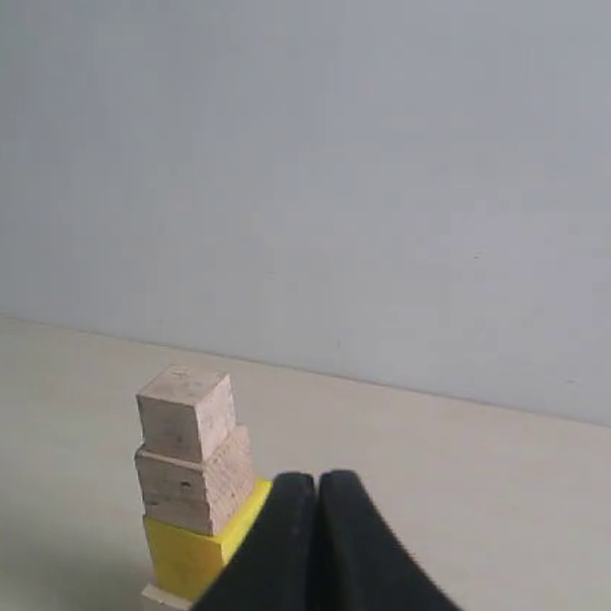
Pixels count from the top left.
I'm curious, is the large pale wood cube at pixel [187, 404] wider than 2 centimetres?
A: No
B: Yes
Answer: B
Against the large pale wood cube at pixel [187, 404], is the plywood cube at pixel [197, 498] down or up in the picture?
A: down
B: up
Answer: A
